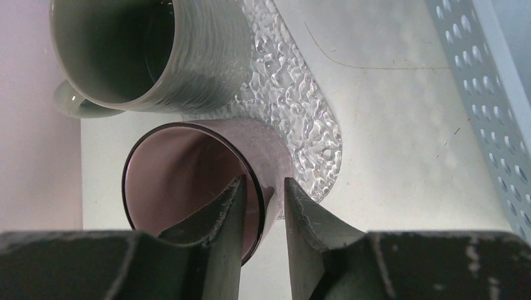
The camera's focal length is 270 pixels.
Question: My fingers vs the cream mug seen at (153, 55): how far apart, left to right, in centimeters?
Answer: Left: 9.6 centimeters

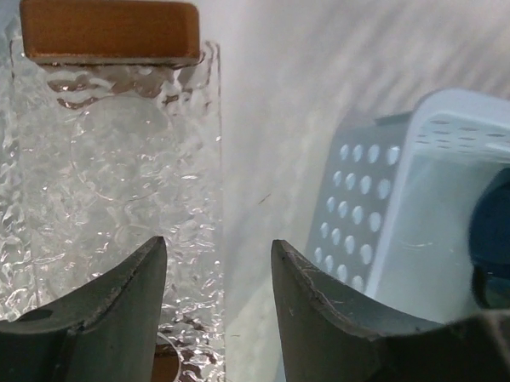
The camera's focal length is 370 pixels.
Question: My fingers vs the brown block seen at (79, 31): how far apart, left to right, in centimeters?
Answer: Left: 4.5 centimeters

